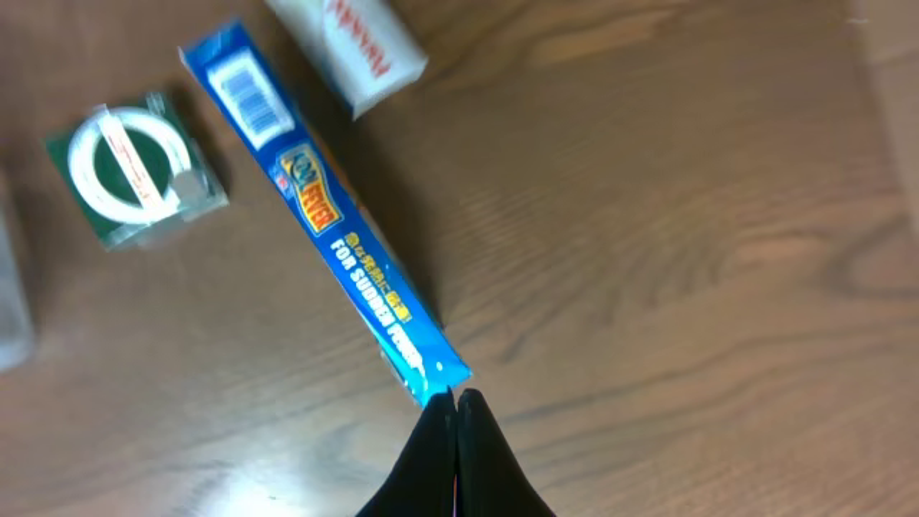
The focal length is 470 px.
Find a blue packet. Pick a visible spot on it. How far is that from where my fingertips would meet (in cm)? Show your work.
Where the fingertips would meet: pixel (454, 427), depth ≈ 9.5 cm
Blue packet: pixel (224, 62), depth ≈ 17.9 cm
Ahead = object depth - fingertip depth = 17.9 - 9.5 = 8.4 cm
Right of the fingertips ≈ -8.9 cm
Down from the fingertips ≈ -11.0 cm
Total distance = √(ahead² + right² + down²) = √(8.4² + (-8.9)² + (-11.0)²) = 16.5 cm
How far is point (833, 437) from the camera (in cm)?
34.9
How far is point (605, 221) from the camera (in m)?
0.317
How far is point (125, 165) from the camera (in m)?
0.239
